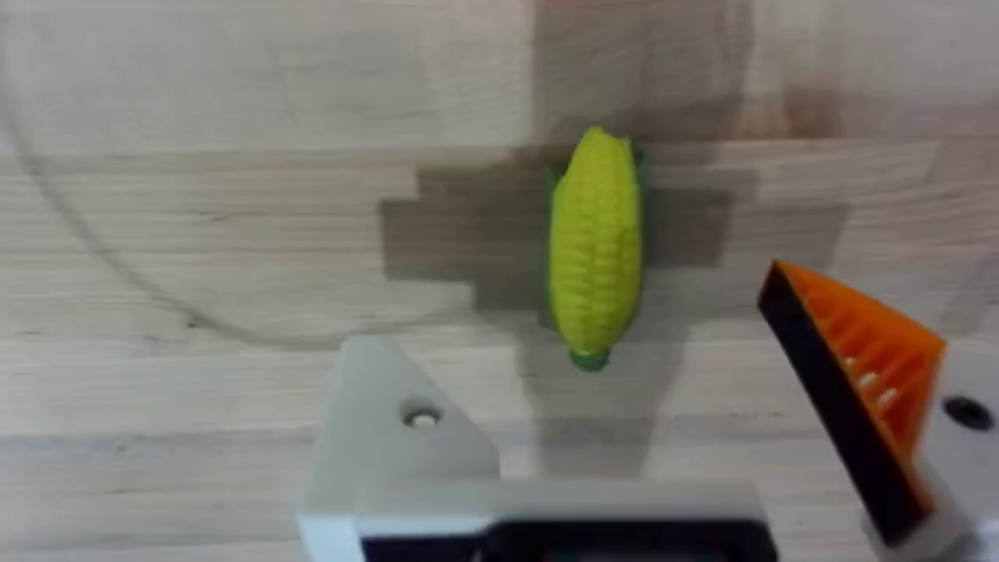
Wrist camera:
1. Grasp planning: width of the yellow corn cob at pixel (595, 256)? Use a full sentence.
A gripper closing on the yellow corn cob at pixel (595, 256) needs an opening of about 3.3 centimeters.
